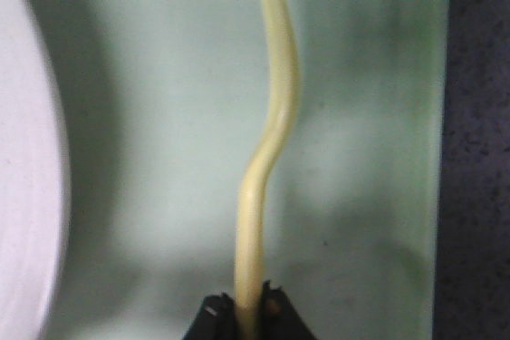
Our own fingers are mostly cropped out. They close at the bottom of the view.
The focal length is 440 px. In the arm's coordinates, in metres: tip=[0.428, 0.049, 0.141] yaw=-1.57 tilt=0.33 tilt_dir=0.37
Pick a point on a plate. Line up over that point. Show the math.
Plate: pixel (163, 79)
Where the gripper would land: (249, 329)
Gap right in the picture ≈ -0.027 m
Gap up in the picture ≈ 0.069 m
Picture right, in the arm's axes = (cos(yaw), sin(yaw)) = (cos(-1.57), sin(-1.57)) = (0.001, -1.000)
Picture up, in the arm's axes = (-sin(yaw), cos(yaw)) = (1.000, 0.001)
Move = gap right * picture right + gap up * picture up = -0.027 * (0.001, -1.000) + 0.069 * (1.000, 0.001) = (0.069, 0.027) m
Target = tip + move = (0.428, 0.049) + (0.069, 0.027) = (0.497, 0.076) m
Length of the move = sqrt(0.069^2 + 0.027^2) = 0.074 m
Already lined up (within 0.02 m)? 0.074 >= 0.02, so no
